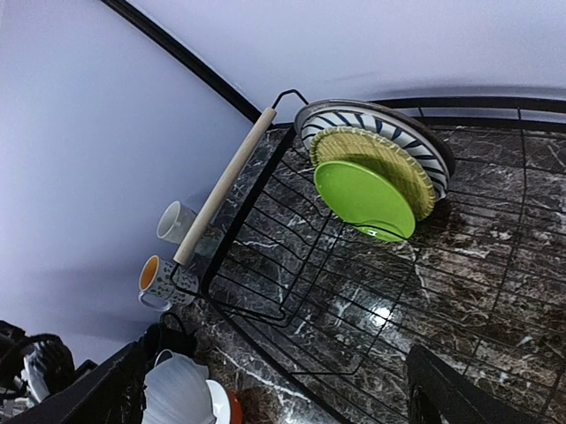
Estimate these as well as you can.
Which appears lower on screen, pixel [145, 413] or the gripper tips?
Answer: In the 2D image, pixel [145, 413] appears lower than the gripper tips.
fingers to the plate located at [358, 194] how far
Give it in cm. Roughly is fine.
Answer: It's 32 centimetres.
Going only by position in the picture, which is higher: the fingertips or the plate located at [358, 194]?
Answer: In the picture, the plate located at [358, 194] appears higher than the fingertips.
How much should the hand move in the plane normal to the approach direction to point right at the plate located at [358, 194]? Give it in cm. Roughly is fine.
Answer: Aligning the claw with the plate located at [358, 194] in the tool frame takes 11 centimetres to the right and 6 centimetres down.
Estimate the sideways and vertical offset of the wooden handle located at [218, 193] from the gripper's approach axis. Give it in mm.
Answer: You'd move 75 millimetres to the left and 60 millimetres down.
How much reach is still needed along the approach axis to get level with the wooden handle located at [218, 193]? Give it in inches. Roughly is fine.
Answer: It's 12 inches.
